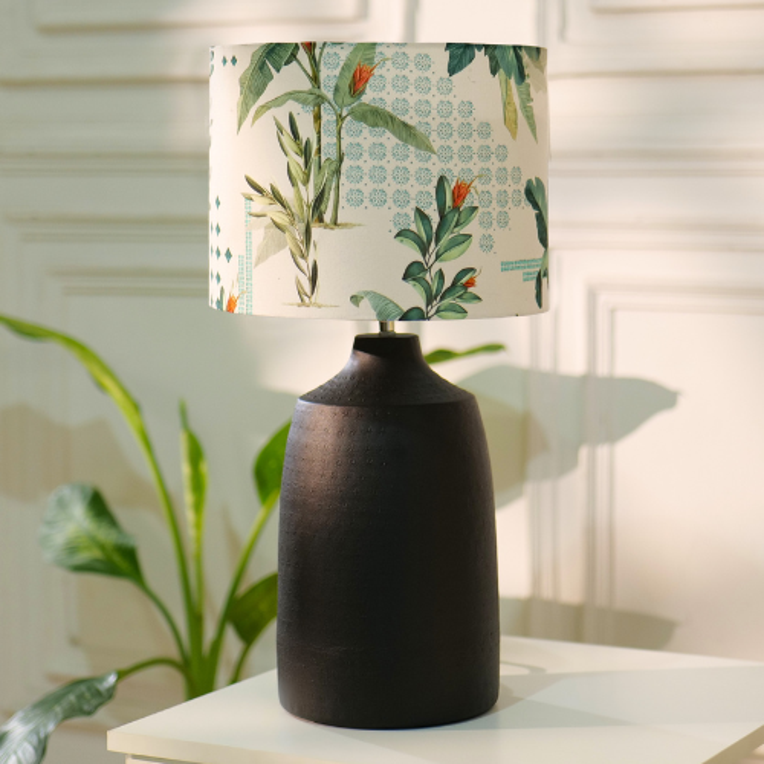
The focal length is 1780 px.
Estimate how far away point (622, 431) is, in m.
2.017
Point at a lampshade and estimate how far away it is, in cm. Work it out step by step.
Pixel: (378, 181)
Endpoints: (210, 178), (546, 184)
Size in the image = √((546 − 210)² + (184 − 178)²) = 336 px
True size ≈ 29.2 cm
Distance from the camera = focal length × true size ÷ size in the image = 1780 × 29.2 ÷ 336 = 154.7 cm
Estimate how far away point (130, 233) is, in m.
2.214
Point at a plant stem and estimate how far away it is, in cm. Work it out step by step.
Pixel: (237, 582)
Endpoints: (211, 688), (274, 492)
Size in the image = √((274 − 211)² + (688 − 492)²) = 206 px
True size ≈ 24.0 cm
Distance from the camera = focal length × true size ÷ size in the image = 1780 × 24.0 ÷ 206 = 207.4 cm
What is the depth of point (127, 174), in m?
2.212
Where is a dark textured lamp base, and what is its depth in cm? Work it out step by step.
Pixel: (387, 549)
Endpoints: (387, 335), (387, 726)
Size in the image = 726 − 335 = 391 px
True size ≈ 35.9 cm
Distance from the camera = focal length × true size ÷ size in the image = 1780 × 35.9 ÷ 391 = 163.4 cm
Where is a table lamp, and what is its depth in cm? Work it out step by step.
Pixel: (388, 424)
Endpoints: (375, 43), (393, 726)
Size in the image = √((393 − 375)² + (726 − 43)²) = 683 px
True size ≈ 61.1 cm
Distance from the camera = focal length × true size ÷ size in the image = 1780 × 61.1 ÷ 683 = 159.2 cm
